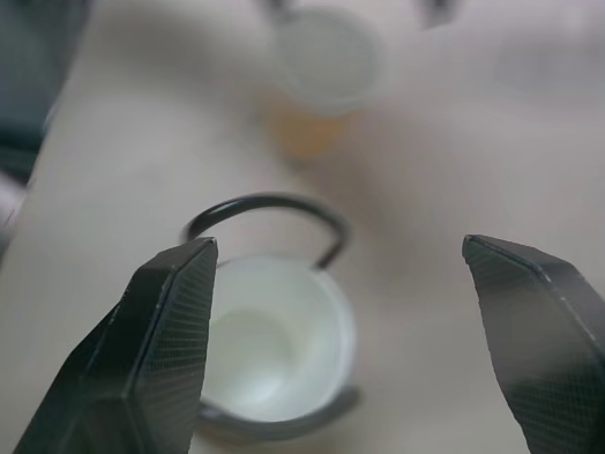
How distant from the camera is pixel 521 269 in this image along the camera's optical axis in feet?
0.262

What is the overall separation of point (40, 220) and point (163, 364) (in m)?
0.253

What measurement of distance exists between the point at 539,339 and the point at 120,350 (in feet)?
0.210

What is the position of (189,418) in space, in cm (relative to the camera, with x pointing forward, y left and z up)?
(7.9, 1.9, -3.3)

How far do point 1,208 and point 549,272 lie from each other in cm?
47.1

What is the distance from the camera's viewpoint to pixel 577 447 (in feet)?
0.217

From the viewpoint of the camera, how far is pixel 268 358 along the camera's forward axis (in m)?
0.260

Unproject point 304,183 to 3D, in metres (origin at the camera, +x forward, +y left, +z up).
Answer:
(0.323, -0.001, 0.031)

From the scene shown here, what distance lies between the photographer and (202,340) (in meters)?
0.090

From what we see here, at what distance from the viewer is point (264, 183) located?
316 mm

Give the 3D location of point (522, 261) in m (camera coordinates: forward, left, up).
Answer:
(0.080, -0.039, -0.006)

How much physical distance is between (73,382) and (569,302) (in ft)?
0.235

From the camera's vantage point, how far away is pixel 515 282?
0.269 ft

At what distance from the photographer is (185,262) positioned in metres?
0.081

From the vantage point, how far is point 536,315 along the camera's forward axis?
0.075 m

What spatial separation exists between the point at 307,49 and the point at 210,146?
3.81 inches

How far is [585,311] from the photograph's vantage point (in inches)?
2.66
